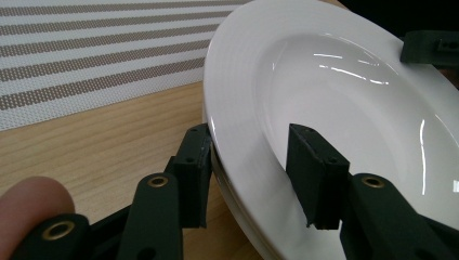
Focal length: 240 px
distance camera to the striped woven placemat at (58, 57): 16.4 centimetres
